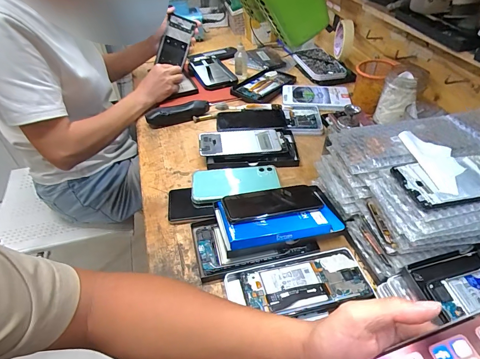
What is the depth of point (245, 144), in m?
0.62
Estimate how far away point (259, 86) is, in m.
0.81
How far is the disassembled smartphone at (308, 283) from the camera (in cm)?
40.8
